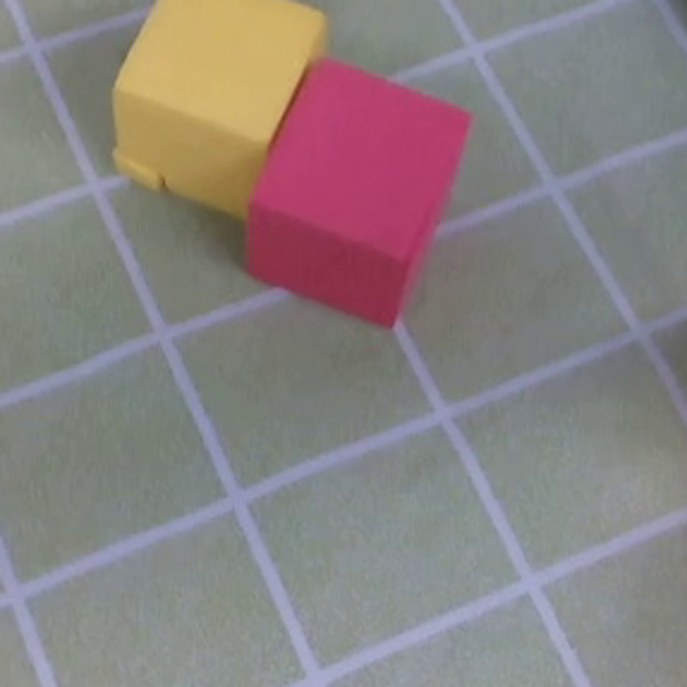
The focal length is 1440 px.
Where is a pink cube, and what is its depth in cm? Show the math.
Location: (360, 168)
Edge pixels: (310, 297), (395, 84)
Apparent size = sqrt((395 - 310)^2 + (297 - 84)^2) = 229 px
Real size: about 5.1 cm
Depth = focal length * real size / apparent size = 1440 * 5.1 / 229 = 32.1 cm
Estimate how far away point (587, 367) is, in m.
0.325
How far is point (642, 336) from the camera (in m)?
0.329
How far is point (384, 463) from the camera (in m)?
0.314
